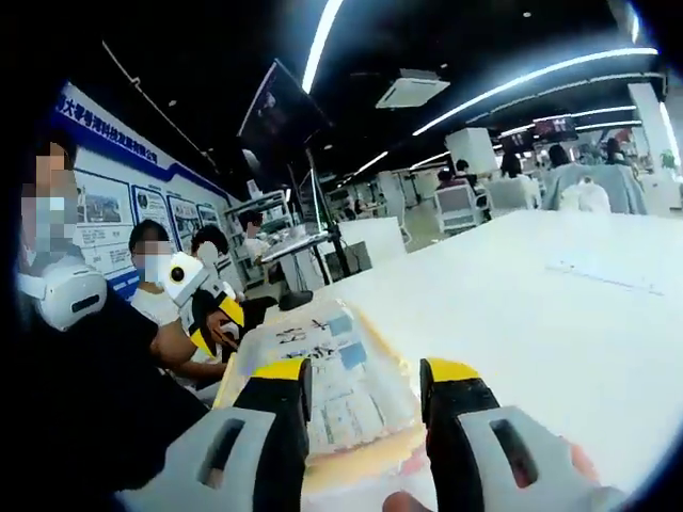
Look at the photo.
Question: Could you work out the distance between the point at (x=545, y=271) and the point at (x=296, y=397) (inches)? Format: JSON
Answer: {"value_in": 18.5}

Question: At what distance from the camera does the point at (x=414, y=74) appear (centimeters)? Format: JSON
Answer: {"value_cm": 233.2}

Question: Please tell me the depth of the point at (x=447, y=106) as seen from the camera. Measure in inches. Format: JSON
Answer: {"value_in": 135.0}

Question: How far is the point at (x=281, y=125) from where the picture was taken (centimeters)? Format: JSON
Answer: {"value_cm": 76.9}

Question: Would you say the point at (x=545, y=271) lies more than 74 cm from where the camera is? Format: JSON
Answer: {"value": false}

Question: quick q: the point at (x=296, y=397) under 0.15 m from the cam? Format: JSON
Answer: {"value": true}

